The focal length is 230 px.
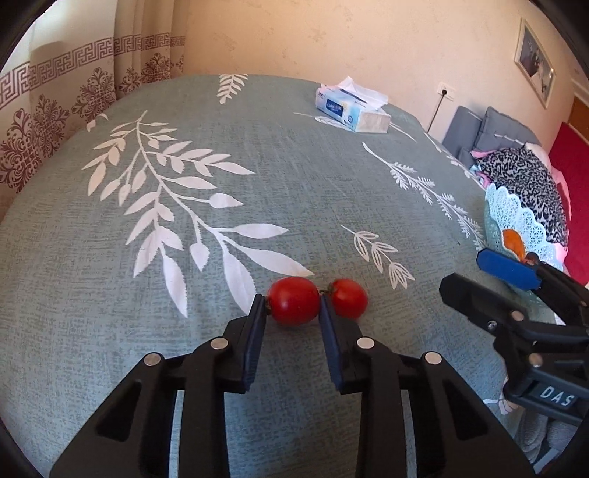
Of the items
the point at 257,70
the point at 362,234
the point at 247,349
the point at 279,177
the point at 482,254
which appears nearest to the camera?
the point at 247,349

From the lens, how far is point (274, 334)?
0.122 meters

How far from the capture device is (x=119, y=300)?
11.0 centimetres

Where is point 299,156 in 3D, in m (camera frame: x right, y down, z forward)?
(0.009, -0.101, 0.252)

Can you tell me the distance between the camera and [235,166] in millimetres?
217

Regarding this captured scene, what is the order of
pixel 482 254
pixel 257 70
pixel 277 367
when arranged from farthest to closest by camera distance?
pixel 257 70 > pixel 482 254 > pixel 277 367

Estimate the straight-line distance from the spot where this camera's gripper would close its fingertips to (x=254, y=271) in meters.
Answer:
0.035

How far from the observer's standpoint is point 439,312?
0.149 meters

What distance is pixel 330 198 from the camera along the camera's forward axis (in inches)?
8.39

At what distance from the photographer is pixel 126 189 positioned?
0.557 feet

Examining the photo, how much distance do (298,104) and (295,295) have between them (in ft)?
1.286

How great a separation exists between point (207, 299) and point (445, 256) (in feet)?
0.719

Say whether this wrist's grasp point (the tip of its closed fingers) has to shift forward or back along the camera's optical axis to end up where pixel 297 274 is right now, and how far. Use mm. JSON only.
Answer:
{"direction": "forward", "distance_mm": 23}

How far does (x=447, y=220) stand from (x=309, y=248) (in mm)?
199

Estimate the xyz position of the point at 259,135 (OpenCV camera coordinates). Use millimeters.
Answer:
(-42, -138, 266)

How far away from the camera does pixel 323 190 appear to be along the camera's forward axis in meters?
0.218

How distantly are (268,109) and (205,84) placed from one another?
0.185 m

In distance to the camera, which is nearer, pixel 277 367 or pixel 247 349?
pixel 247 349

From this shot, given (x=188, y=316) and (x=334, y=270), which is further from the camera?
(x=334, y=270)

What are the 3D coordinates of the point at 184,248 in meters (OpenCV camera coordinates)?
(-0.075, 0.004, 0.146)

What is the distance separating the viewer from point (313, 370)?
11.1cm

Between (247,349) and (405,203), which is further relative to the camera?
(405,203)

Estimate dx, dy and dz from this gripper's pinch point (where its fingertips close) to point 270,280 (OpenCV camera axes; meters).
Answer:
(-0.014, -0.010, 0.016)

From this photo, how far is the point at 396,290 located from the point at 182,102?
434 mm

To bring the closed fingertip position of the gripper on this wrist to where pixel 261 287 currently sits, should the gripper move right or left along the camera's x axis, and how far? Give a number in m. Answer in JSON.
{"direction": "left", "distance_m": 0.019}

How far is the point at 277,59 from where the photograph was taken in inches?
31.69
